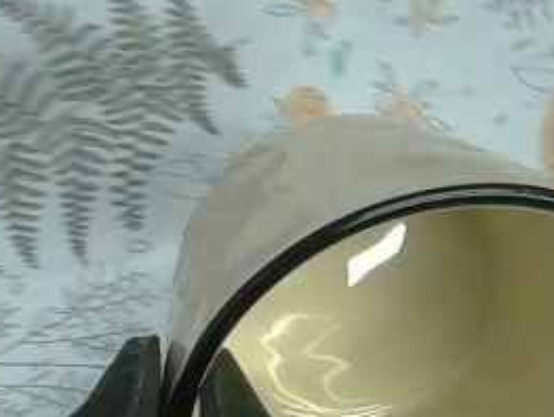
> Looking at this photo, what's the depth of pixel [500, 43]?
A) 318mm
B) 477mm
A)
> Which one is closer to the lens, pixel [135, 83] or pixel [434, 409], in this image?
A) pixel [434, 409]
B) pixel [135, 83]
A)
> how about pixel [146, 150], is it farther than 400mm from the camera
A) No
B) Yes
A)
> What's the distance between pixel [146, 150] and pixel [434, 409]?
A) 98mm
B) 143mm
B)
> How far from pixel [287, 64] is pixel [500, 43]?
A) 81mm
B) 46mm
A)
> Is pixel [344, 274] more than 400mm from where the picture was taken?
A) No
B) Yes
A)
